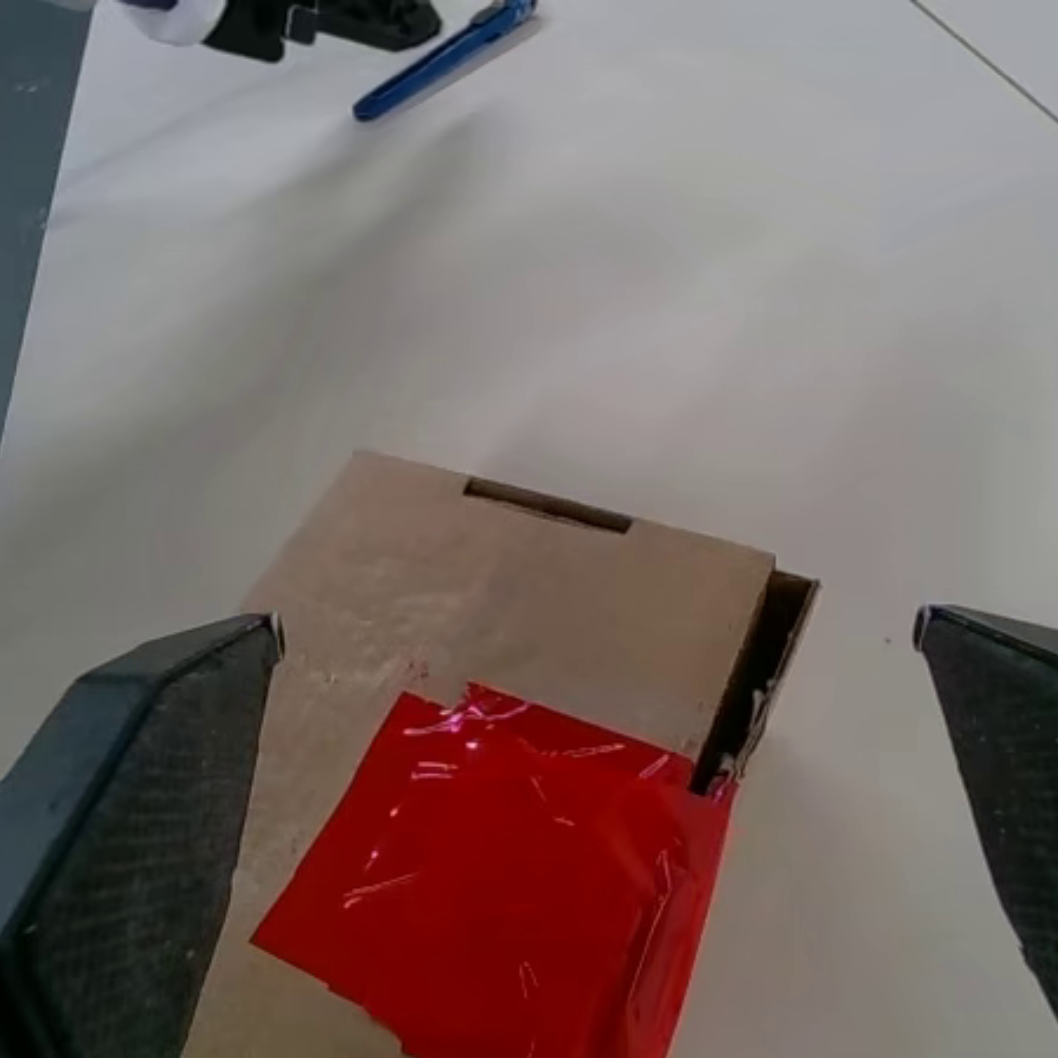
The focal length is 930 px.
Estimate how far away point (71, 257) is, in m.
0.36
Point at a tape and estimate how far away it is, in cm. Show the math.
Location: (497, 906)
Edge pixels: (326, 828), (694, 959)
Size in the image = sqrt((694 - 326)^2 + (959 - 828)^2) = 391 px
Real size: about 5.5 cm
Depth = focal length * real size / size in the image = 930 * 5.5 / 391 = 13.1 cm
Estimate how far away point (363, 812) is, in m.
0.14
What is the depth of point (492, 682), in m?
0.15
